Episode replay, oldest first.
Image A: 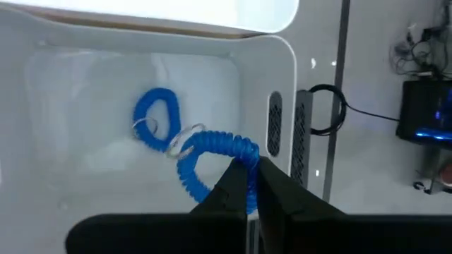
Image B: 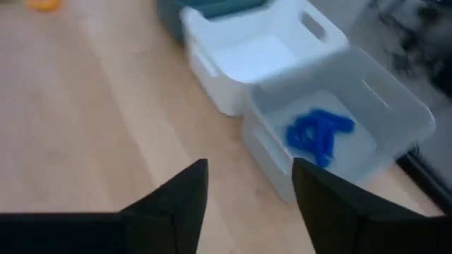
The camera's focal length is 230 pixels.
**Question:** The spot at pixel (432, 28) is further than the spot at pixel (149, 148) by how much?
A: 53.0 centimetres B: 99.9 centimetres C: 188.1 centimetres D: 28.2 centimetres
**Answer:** C: 188.1 centimetres

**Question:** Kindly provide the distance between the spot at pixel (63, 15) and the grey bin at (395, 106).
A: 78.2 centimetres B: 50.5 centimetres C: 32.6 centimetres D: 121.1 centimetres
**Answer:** B: 50.5 centimetres

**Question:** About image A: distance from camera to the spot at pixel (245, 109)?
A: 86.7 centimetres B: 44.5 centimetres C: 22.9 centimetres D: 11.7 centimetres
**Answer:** C: 22.9 centimetres

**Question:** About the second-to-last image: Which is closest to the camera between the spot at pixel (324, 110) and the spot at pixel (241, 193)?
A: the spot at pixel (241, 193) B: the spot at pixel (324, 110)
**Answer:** A: the spot at pixel (241, 193)

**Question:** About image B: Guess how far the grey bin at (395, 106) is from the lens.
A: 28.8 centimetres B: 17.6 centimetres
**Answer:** A: 28.8 centimetres

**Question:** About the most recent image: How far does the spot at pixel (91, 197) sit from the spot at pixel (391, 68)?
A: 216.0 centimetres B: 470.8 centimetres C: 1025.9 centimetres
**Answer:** A: 216.0 centimetres

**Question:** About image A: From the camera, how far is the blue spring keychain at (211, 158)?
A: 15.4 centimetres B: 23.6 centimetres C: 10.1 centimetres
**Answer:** B: 23.6 centimetres

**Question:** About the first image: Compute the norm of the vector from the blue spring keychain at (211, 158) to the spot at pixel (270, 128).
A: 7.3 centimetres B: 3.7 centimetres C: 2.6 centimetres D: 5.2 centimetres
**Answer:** A: 7.3 centimetres

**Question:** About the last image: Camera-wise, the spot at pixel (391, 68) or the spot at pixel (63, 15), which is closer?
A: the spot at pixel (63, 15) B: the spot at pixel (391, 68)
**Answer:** A: the spot at pixel (63, 15)

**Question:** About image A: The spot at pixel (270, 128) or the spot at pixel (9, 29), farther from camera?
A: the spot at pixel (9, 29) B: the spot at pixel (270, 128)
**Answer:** B: the spot at pixel (270, 128)

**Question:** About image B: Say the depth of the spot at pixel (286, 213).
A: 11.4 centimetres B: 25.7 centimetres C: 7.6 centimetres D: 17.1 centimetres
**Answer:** B: 25.7 centimetres

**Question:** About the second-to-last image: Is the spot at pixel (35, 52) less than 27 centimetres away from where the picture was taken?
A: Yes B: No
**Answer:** A: Yes

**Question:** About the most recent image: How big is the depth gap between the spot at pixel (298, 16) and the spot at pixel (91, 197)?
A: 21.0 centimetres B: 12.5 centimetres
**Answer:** B: 12.5 centimetres

